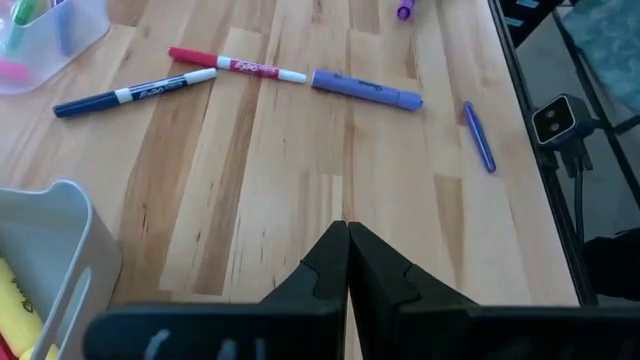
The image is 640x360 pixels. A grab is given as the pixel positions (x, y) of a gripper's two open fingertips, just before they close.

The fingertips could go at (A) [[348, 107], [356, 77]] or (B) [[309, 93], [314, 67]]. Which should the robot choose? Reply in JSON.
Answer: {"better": "A", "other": "off_balance"}

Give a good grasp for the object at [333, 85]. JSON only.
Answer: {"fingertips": [[363, 116], [368, 75]]}

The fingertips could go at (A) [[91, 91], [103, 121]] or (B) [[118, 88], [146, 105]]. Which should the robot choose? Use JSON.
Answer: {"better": "A", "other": "slips"}

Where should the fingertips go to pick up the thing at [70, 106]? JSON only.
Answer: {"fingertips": [[137, 81], [149, 106]]}

